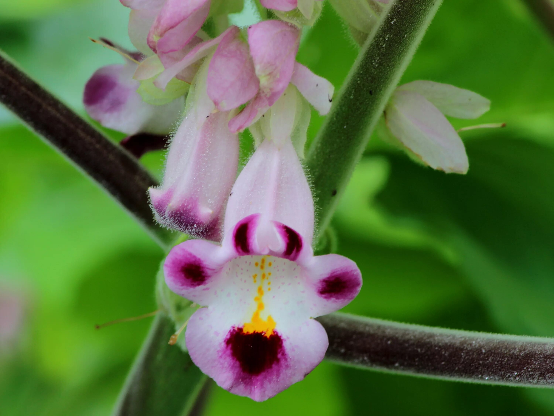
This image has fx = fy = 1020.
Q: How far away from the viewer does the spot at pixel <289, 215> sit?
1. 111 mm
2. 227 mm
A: 1
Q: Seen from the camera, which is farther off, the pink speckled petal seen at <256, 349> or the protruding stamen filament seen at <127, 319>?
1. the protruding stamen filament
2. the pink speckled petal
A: 1
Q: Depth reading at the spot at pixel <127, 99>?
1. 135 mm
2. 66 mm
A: 1
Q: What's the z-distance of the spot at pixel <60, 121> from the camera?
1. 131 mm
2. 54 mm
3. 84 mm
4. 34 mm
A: 1
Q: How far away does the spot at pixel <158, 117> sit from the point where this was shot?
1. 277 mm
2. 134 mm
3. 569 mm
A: 2
